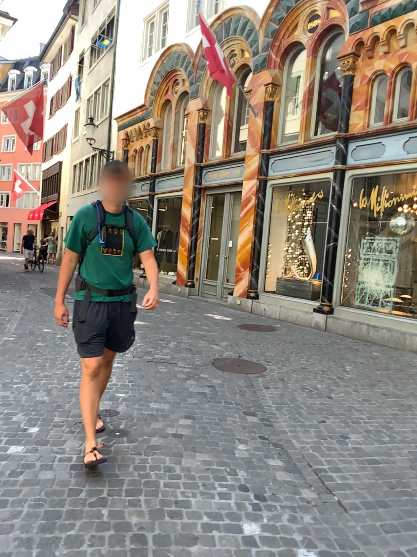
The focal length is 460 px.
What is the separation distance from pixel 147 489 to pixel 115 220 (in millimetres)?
1659

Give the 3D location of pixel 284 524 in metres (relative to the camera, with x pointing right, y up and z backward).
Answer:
(0.39, -1.29, -2.41)

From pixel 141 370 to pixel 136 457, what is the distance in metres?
2.05

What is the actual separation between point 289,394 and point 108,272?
2.51 m

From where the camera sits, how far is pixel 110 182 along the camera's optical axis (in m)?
2.90

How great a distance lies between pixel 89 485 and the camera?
2.57m

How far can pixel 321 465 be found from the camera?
10.3 ft

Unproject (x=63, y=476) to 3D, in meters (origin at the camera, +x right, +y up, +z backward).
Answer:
(-0.84, -1.14, -2.65)

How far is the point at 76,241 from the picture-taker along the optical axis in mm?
3018

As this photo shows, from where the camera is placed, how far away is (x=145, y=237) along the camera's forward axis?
3.18m

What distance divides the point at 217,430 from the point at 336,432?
993 millimetres

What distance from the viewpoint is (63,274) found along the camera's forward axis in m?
3.11

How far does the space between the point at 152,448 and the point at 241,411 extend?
1.16m

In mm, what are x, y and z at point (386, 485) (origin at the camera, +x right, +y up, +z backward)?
(1124, -1319, -2936)

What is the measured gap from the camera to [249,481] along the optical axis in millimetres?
2824

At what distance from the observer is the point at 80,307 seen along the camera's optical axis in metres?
3.02

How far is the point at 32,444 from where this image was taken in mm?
3045
